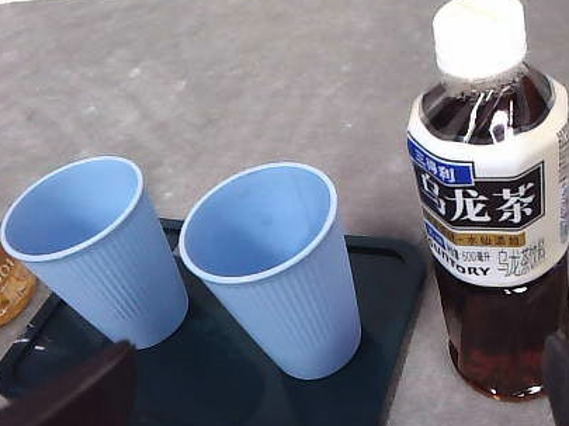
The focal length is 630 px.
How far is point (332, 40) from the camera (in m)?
0.644
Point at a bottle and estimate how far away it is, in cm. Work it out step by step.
Position in the image: (486, 131)
Endpoints: (420, 197), (566, 195)
Size in the image = √((566 − 420)² + (197 − 195)²) = 146 px
Real size ≈ 5.5 cm
Depth = focal length × real size ÷ size in the image = 630 × 5.5 ÷ 146 = 23.7 cm
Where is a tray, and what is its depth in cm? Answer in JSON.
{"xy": [211, 397], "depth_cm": 37.3}
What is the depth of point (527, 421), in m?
0.323
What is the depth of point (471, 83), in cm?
21.9
